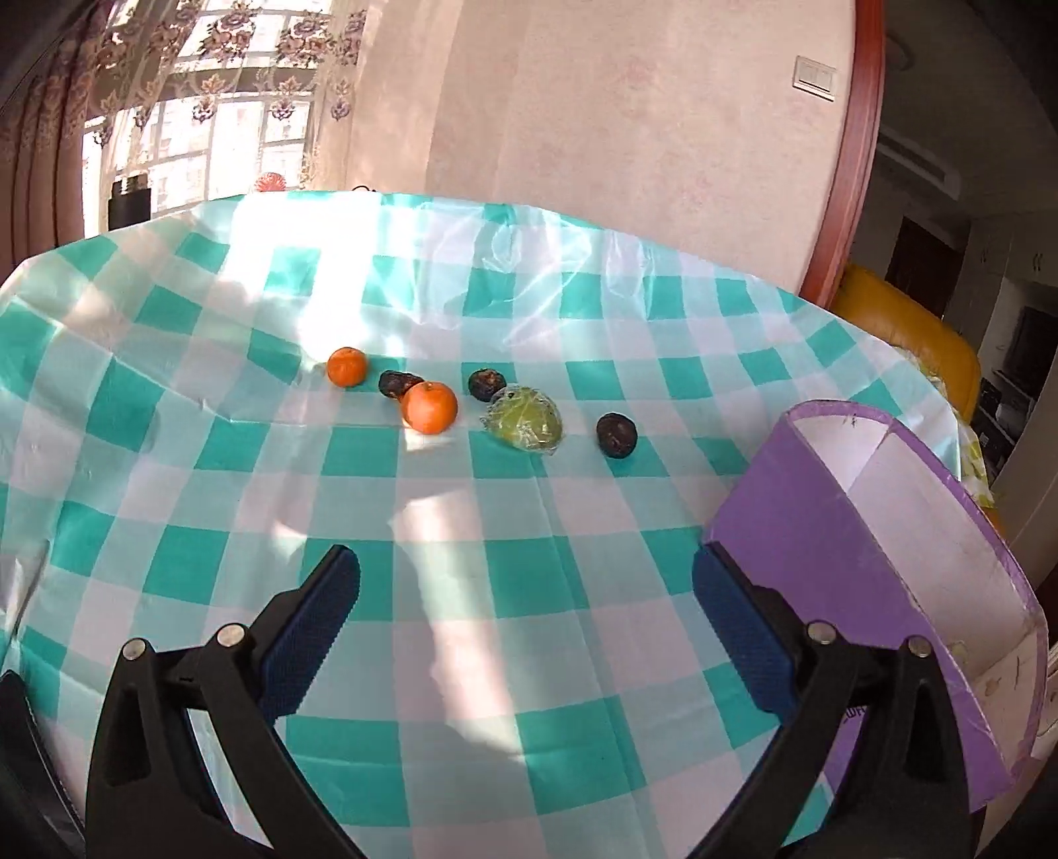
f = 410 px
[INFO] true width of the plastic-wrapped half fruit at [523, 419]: 0.064m
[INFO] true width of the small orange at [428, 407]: 0.044m
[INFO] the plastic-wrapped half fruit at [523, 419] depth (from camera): 0.321m
